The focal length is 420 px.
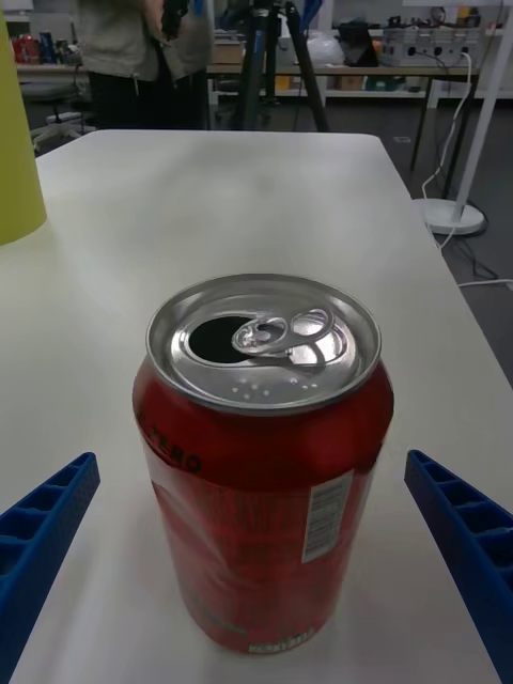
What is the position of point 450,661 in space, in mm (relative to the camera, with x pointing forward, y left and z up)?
(150, -70, -114)

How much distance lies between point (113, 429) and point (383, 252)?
0.307m

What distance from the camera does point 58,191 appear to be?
0.576 meters

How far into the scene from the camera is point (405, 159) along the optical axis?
348.5 centimetres

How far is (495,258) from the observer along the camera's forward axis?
2.036 metres

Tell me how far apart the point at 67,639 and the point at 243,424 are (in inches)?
5.38

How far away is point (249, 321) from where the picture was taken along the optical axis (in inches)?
4.27

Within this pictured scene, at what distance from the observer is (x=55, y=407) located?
25.2cm

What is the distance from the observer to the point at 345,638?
15.5 centimetres

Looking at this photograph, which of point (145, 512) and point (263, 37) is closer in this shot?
point (145, 512)

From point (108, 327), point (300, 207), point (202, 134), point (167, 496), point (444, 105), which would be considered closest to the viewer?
point (167, 496)

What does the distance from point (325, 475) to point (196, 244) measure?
1.249 feet

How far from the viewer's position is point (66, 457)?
8.74 inches

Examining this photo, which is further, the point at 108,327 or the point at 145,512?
the point at 108,327

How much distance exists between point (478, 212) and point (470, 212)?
0.141 ft

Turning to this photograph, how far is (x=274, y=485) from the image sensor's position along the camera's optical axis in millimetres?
85

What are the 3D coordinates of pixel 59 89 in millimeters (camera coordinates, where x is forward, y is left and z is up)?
(3099, 1455, 1901)

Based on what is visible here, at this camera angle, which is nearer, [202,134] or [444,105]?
[202,134]

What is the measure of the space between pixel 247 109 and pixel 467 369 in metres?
1.285

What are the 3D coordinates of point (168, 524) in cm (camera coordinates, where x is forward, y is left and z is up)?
(11.9, 2.4, -5.1)

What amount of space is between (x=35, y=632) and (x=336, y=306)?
16.6 centimetres

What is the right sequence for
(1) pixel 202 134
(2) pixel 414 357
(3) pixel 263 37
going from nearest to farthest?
(2) pixel 414 357, (1) pixel 202 134, (3) pixel 263 37

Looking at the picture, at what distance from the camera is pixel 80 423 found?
0.241 m
